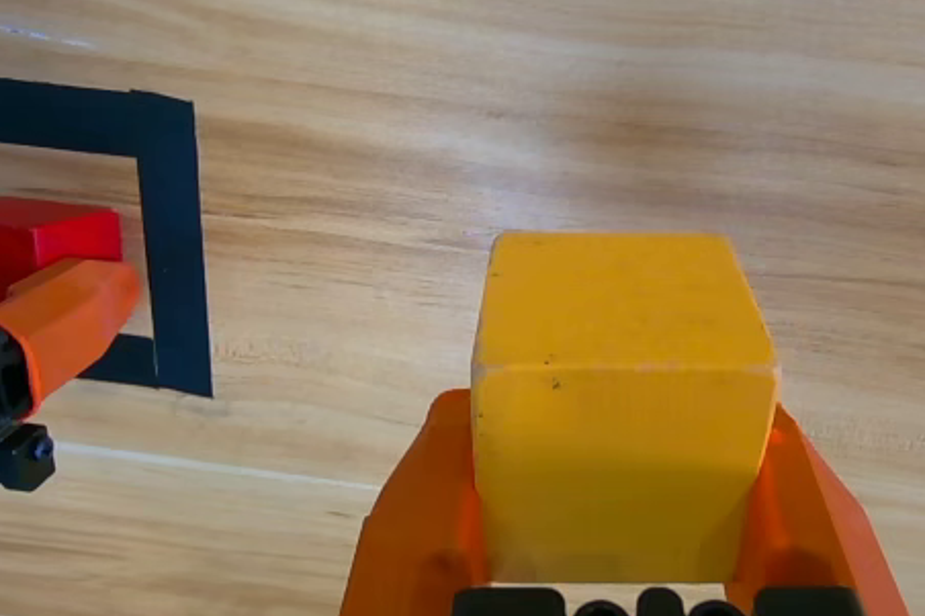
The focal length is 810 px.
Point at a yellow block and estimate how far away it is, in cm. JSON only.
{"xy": [625, 371], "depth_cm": 10.2}
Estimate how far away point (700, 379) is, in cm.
10.2
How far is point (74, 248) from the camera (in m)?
0.239
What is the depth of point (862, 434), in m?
0.275
